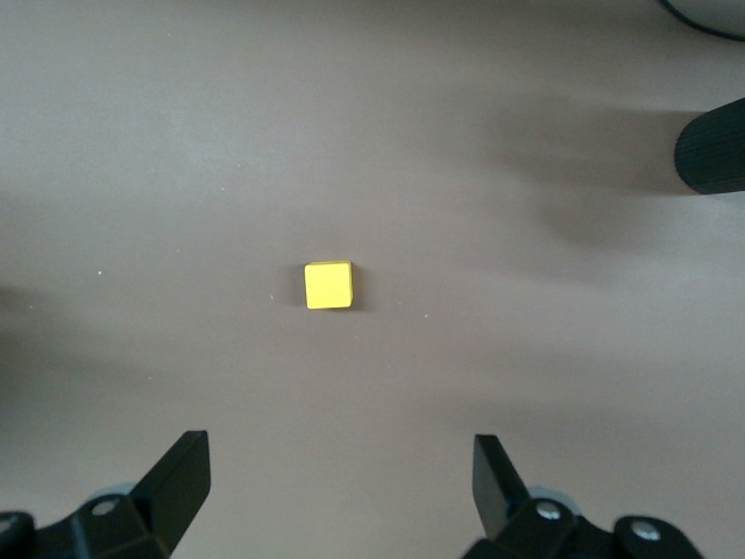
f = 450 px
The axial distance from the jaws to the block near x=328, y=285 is 34.6 centimetres.
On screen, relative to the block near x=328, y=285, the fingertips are lower.
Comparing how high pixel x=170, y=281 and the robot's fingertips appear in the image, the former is higher.
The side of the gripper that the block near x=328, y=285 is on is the left.
